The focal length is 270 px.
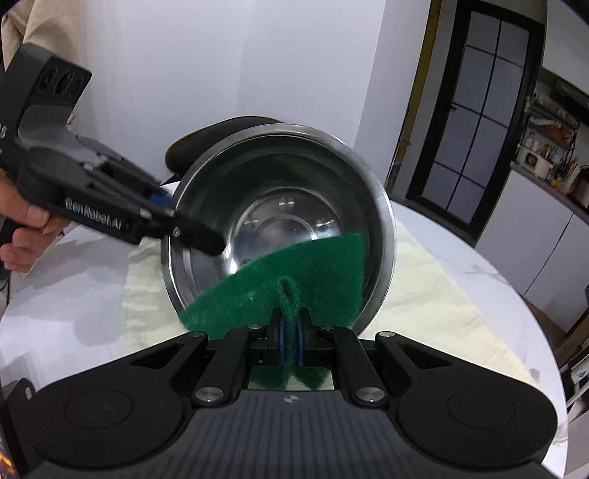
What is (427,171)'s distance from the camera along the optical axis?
175.5 cm

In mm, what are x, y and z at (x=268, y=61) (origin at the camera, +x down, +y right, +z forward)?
(-473, -61, 571)

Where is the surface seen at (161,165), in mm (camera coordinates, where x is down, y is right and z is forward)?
(-235, -364, 677)

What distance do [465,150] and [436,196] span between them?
0.41m

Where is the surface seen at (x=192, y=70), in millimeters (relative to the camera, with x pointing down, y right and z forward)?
(-456, -254, 554)

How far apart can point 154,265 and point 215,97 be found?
2.051 feet

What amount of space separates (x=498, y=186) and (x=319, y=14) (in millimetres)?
1604

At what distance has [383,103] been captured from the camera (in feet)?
1.88

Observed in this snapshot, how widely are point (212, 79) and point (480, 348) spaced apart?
771mm

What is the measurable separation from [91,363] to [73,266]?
0.320ft

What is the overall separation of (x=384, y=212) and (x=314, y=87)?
0.55 metres

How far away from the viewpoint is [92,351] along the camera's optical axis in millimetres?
128

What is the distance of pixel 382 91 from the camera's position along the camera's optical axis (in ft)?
1.78

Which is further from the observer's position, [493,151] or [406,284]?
[493,151]

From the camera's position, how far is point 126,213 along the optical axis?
0.12 m

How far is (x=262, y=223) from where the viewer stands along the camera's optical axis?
0.18m

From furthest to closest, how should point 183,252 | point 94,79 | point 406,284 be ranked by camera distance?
point 94,79
point 406,284
point 183,252

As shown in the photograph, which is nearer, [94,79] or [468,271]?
[468,271]

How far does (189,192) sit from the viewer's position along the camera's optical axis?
161mm

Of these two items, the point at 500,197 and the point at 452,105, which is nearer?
the point at 500,197

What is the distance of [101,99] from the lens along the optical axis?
45.2 centimetres

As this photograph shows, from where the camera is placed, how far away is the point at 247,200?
177 mm

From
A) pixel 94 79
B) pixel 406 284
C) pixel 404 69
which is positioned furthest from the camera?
pixel 404 69
